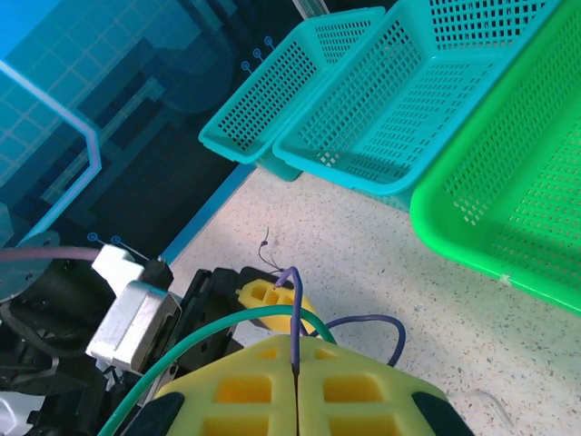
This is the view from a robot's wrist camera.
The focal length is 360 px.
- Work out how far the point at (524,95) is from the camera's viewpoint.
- ~35.9 centimeters.
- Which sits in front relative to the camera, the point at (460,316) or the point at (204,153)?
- The point at (460,316).
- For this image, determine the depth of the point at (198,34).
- ~67.5 centimeters.
